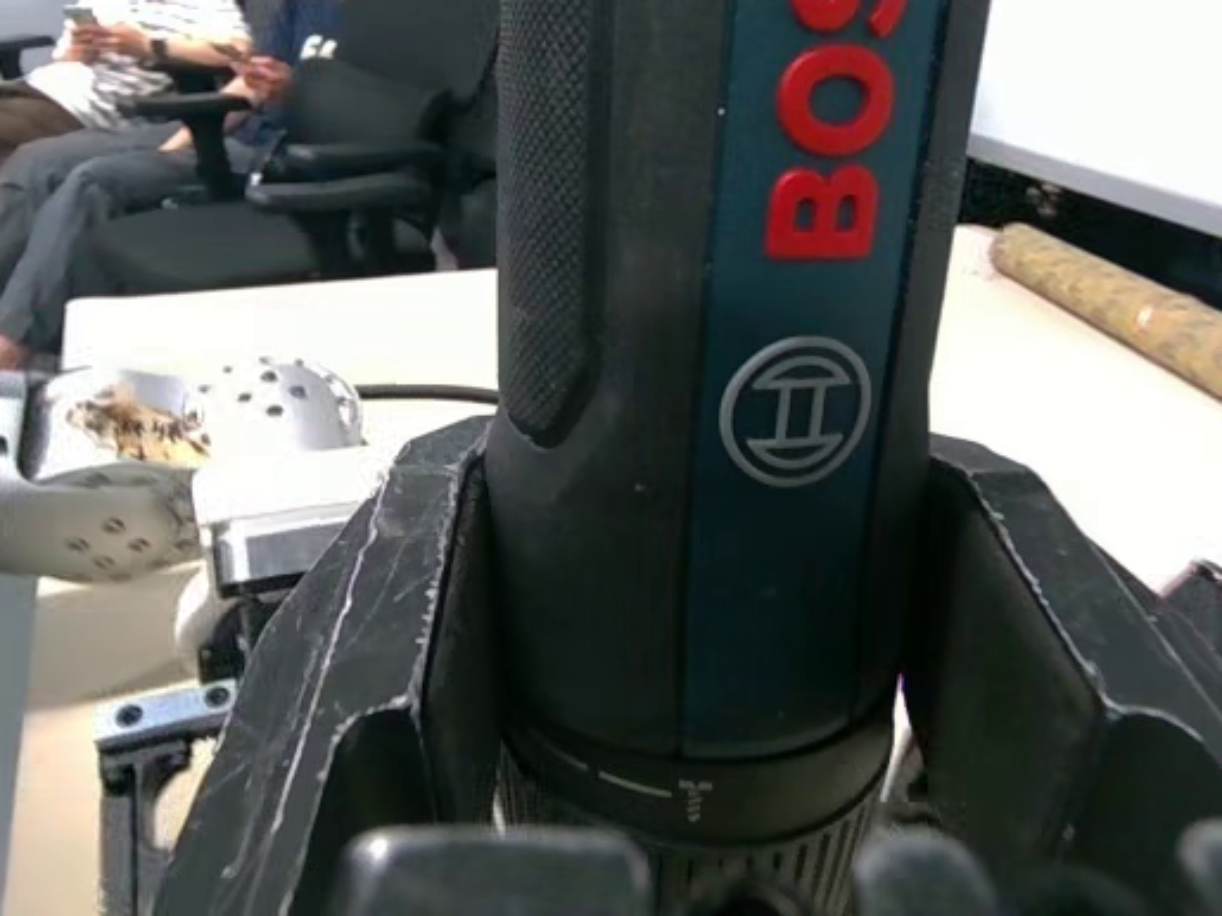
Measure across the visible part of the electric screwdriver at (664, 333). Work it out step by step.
Actual span ≈ 3.2 cm
Edges: (498, 327), (932, 344)
Span in the image = √((932 − 498)² + (344 − 327)²) = 434 px
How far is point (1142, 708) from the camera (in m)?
0.056
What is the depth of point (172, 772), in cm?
17.4
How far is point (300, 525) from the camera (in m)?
0.196
